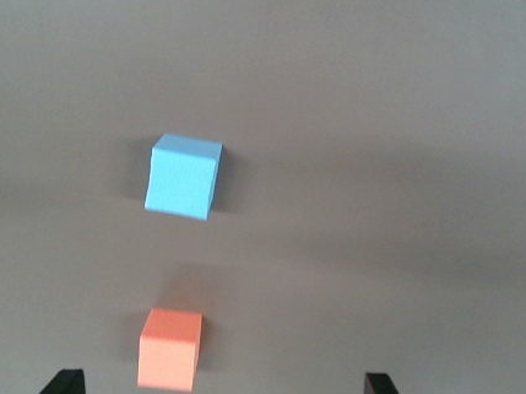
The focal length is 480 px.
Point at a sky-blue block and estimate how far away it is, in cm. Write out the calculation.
Pixel: (185, 162)
Opposite edges: (150, 170), (215, 182)
Size in pixels = sqrt((215 - 150)^2 + (182 - 170)^2) = 66 px
Physical size ≈ 6.0 cm
Distance from the camera = focal length * physical size / size in pixels = 480 * 6.0 / 66 = 43.6 cm
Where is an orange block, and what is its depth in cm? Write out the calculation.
Pixel: (172, 332)
Opposite edges: (164, 388), (173, 311)
Size in pixels = sqrt((173 - 164)^2 + (388 - 311)^2) = 78 px
Physical size ≈ 8.4 cm
Distance from the camera = focal length * physical size / size in pixels = 480 * 8.4 / 78 = 51.7 cm
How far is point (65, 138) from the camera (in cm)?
48.5
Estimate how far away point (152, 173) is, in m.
0.435
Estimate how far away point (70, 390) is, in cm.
13.8
